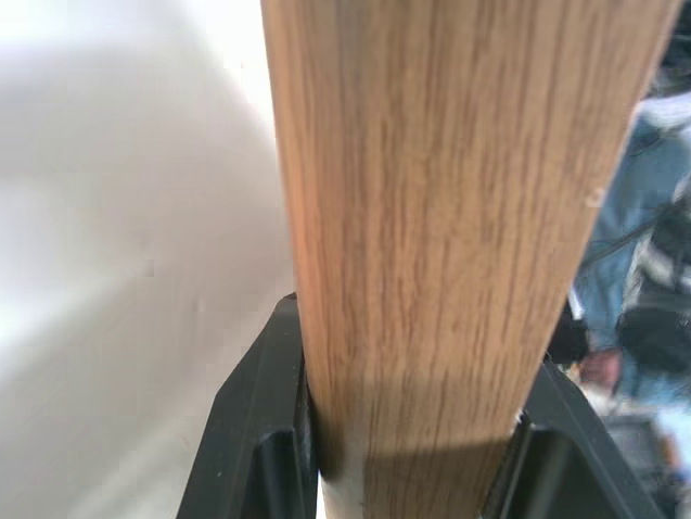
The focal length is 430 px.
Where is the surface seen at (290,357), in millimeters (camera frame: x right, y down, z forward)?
(-9, 15, 67)

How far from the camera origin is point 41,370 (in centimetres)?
9.9

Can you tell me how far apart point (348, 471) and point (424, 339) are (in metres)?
0.026

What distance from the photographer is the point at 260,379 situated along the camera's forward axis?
6.4 cm

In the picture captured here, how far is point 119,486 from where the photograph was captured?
10.6 cm

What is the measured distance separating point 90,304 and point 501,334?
103mm

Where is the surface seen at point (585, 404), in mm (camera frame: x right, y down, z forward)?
(35, 21, 62)

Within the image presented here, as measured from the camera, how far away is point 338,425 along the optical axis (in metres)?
0.059

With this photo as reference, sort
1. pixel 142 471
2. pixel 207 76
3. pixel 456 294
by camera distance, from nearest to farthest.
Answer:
pixel 456 294, pixel 142 471, pixel 207 76

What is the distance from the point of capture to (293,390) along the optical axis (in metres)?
0.061

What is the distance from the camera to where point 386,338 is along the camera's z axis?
0.051 meters

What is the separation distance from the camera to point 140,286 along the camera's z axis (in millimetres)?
121

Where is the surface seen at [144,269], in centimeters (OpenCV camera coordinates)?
(-5.8, 0.3, 12.3)

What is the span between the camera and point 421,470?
60 mm

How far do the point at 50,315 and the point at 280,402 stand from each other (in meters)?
0.076

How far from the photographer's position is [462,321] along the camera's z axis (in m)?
0.050

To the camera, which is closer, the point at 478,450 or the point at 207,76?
the point at 478,450

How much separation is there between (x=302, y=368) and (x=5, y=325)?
7.6 centimetres

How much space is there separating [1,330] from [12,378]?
0.036 feet

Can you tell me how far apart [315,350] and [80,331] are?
8.1cm

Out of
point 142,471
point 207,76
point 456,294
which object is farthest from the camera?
point 207,76

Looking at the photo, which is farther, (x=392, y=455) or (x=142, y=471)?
(x=142, y=471)
